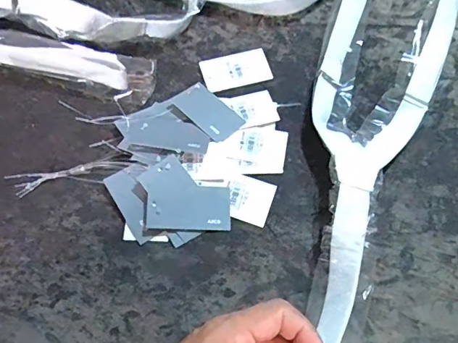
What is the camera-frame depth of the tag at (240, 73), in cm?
46.6
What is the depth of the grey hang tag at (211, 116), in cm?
43.4
